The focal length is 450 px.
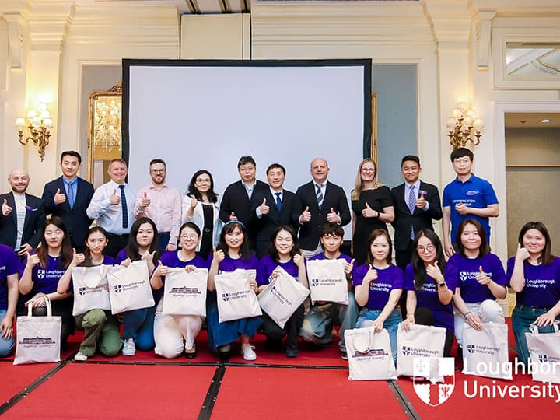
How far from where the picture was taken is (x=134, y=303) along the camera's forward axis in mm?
3038

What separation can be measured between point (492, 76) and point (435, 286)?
306 centimetres

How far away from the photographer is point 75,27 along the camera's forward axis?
506 cm

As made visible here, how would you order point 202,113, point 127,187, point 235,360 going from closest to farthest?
1. point 235,360
2. point 127,187
3. point 202,113

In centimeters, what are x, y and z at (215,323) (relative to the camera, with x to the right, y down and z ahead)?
(-45, 79, 311)

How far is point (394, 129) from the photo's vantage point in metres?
5.17

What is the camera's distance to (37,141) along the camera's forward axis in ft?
15.7

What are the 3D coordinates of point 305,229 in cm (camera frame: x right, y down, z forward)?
(21, 16, 384)

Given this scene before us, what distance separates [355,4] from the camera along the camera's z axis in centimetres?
513

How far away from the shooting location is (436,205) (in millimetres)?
3838

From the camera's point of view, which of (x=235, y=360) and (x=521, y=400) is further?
(x=235, y=360)

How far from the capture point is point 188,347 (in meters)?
3.09

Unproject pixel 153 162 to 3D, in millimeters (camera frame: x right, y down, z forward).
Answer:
(-1095, -414, 3849)

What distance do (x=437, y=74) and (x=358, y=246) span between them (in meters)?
2.49

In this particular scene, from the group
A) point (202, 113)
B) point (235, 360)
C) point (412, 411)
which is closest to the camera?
point (412, 411)

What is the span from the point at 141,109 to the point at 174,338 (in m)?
2.71

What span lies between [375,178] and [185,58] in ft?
8.61

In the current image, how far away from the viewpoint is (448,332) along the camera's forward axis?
9.88 ft

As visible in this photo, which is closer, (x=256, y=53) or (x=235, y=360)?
(x=235, y=360)

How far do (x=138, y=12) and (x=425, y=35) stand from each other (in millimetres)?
3274

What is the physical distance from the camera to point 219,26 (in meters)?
5.11

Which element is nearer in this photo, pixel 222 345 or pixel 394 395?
pixel 394 395

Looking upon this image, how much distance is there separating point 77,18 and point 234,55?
73.0 inches
